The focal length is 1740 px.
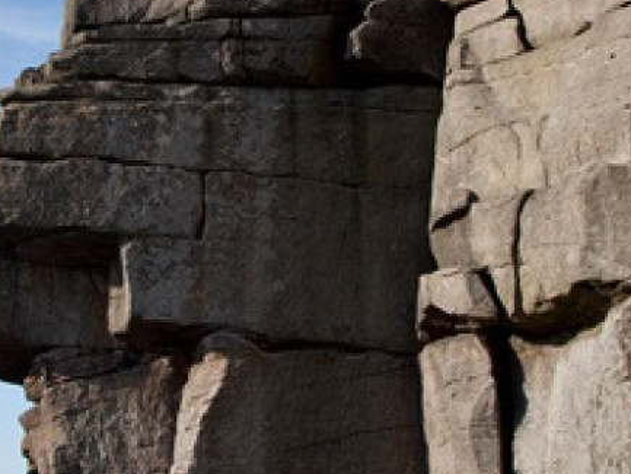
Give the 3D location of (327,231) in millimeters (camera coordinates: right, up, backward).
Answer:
(138, 70, -20588)

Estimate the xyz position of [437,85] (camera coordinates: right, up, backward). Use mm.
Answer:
(1491, 1848, -21146)

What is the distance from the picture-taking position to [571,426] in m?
17.7

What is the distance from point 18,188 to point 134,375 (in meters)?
2.61

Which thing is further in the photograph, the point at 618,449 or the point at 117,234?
the point at 117,234

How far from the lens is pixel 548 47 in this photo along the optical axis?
19212 mm

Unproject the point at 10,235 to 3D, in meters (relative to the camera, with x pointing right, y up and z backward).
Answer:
(-3.62, 0.02, -20.59)

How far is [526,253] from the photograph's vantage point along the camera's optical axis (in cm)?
1840

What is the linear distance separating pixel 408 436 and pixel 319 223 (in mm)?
2699

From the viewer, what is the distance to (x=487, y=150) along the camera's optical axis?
1949 cm

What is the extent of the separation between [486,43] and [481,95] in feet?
2.11

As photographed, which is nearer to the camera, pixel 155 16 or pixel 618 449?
pixel 618 449

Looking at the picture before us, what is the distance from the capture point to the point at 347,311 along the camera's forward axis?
66.9 feet

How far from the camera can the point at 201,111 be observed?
20.6 metres

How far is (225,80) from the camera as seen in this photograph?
68.4ft

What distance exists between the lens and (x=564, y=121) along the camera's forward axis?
18535 mm

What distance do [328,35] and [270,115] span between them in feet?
4.11

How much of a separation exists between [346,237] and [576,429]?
421cm

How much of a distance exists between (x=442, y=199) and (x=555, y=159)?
5.87 feet

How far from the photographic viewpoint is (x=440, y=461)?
1936 cm
